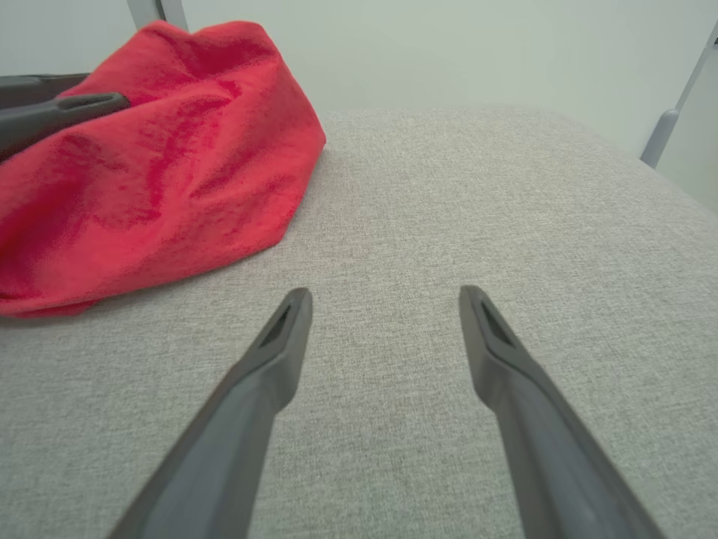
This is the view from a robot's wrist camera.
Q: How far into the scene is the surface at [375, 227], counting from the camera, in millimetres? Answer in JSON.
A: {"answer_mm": 241}
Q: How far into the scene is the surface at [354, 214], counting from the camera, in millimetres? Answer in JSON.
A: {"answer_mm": 252}
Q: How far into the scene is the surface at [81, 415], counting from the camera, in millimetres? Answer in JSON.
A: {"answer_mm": 159}
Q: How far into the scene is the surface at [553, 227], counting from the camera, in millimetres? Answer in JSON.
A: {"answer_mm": 244}
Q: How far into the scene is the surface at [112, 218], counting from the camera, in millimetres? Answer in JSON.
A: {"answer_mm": 188}
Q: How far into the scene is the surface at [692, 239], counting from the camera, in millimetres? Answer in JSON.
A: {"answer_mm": 238}
